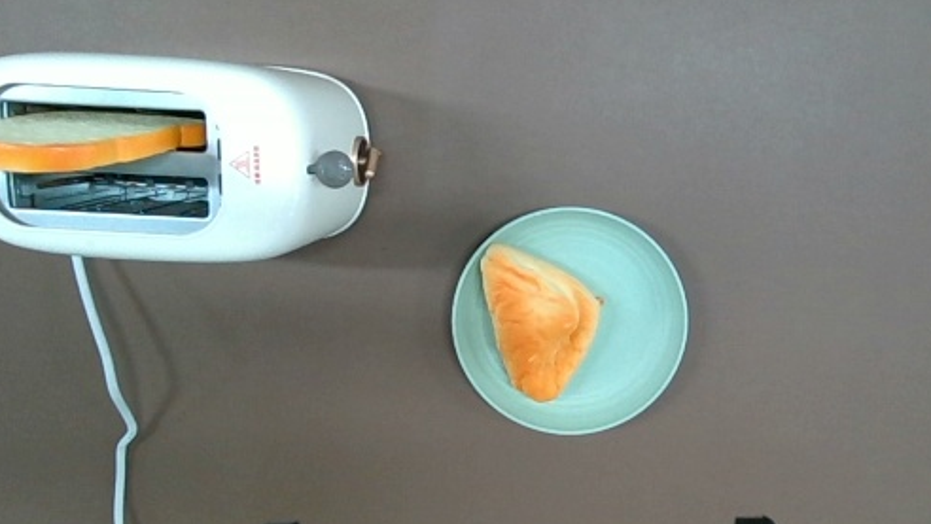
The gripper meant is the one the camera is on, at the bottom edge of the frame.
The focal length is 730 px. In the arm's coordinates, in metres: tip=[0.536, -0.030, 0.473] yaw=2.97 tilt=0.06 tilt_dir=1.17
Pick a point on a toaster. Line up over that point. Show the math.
Toaster: pixel (269, 176)
Spot straight below the gripper: (570, 223)
Gap right in the image ≈ -0.184 m
Gap up in the image ≈ 0.054 m
Image right, in the arm's axes = (cos(yaw), sin(yaw)) = (cos(2.97), sin(2.97)) = (-0.985, 0.171)
Image up, in the arm's axes = (-sin(yaw), cos(yaw)) = (-0.171, -0.985)
Move = gap right × image right + gap up × image up = -0.184 × (-0.985, 0.171) + 0.054 × (-0.171, -0.985) = (0.172, -0.085) m
Target = tip + move = (0.536, -0.030) + (0.172, -0.085) = (0.708, -0.115) m
Distance to move = √(0.172² + (-0.085)²) = 0.192 m
Lined up already (within 0.02 m)? 0.192 ≥ 0.02, so no
